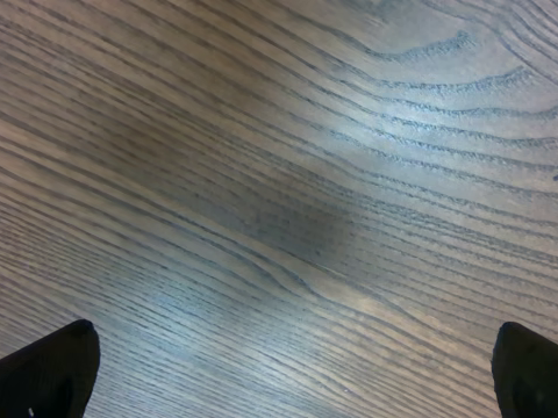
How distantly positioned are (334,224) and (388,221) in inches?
1.01

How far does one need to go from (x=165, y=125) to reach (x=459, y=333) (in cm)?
17.6

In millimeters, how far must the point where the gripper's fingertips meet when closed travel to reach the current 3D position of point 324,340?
105

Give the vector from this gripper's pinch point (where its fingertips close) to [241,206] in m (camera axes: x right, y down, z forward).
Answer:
(-0.020, -0.035, 0.080)

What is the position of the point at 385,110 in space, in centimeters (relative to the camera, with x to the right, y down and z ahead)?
(4.6, -4.3, 16.2)

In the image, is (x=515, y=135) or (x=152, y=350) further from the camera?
(x=152, y=350)

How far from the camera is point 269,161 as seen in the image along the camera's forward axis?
0.17 metres

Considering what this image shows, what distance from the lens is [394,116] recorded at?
0.534 feet

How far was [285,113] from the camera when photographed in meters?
0.16

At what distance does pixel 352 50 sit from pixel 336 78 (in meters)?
0.01

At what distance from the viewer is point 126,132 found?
16.8 centimetres

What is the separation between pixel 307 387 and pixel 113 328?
10.5 cm

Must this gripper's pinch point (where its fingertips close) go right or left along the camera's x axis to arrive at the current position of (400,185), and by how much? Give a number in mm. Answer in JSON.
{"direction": "right", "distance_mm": 53}

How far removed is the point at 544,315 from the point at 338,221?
0.12m

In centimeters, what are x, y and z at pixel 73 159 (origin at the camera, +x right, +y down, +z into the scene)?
(-9.2, -2.2, 17.1)

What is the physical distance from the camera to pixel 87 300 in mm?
190

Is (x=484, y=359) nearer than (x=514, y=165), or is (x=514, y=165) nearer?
(x=514, y=165)

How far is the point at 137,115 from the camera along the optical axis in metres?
0.17

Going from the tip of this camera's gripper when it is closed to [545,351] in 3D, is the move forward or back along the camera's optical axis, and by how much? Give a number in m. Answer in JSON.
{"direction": "back", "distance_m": 0.020}

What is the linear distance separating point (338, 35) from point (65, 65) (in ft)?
0.38

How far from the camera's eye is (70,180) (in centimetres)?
17.4

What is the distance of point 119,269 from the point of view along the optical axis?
0.606 ft

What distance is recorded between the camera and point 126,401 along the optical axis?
8.09 inches

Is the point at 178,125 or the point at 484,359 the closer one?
the point at 178,125

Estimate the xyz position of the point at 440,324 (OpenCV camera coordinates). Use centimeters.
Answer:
(8.2, 5.9, 18.9)
